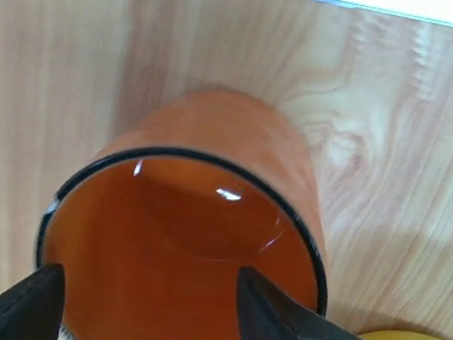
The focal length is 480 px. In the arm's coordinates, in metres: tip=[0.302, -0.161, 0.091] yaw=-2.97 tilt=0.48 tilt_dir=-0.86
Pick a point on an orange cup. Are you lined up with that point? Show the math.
Orange cup: at (203, 193)
Spot straight below the gripper: (194, 193)
Gap right in the picture ≈ 0.003 m
Gap up in the picture ≈ -0.001 m
Picture right, in the arm's axes = (cos(yaw), sin(yaw)) = (cos(-2.97), sin(-2.97)) = (-0.985, -0.171)
Picture up, in the arm's axes = (-sin(yaw), cos(yaw)) = (0.171, -0.985)
Move = gap right × picture right + gap up × picture up = 0.003 × (-0.985, -0.171) + (-0.001) × (0.171, -0.985) = (-0.003, 0.000) m
New position = tip + move = (0.302, -0.161) + (-0.003, 0.000) = (0.299, -0.161) m
Length of the move = √((-0.003)² + 0.000²) = 0.003 m
Lined up (within 0.02 m)? 0.003 < 0.02, so yes
